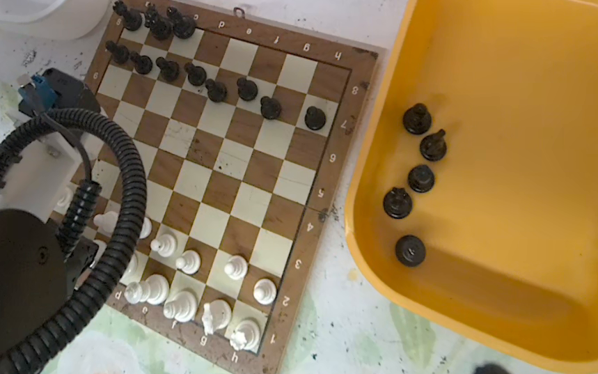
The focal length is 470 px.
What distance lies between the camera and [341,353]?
0.348 m

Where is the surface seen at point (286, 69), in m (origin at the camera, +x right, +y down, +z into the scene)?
(-0.012, -0.087, 0.364)

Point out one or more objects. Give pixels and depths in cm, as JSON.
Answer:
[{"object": "yellow plastic tray", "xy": [560, 86], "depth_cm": 34.4}]

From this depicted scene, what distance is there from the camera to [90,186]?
0.191m

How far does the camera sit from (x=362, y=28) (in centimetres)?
37.5

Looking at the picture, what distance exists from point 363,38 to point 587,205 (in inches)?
7.26

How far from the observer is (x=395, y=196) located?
0.343 m

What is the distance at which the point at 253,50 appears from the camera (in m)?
0.370

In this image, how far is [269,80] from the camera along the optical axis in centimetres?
36.5

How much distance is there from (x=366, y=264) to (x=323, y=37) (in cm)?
18.2

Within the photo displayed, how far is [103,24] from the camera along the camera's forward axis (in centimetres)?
41.3

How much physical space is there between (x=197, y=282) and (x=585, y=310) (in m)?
0.251

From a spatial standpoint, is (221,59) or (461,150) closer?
(461,150)

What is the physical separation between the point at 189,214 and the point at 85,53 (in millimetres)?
189

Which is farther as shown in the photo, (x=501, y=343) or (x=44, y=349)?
(x=501, y=343)

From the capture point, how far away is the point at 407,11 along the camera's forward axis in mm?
303

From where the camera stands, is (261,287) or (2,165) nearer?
(2,165)

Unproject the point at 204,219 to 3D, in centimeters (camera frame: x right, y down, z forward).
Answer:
(-7.5, 2.2, 35.8)
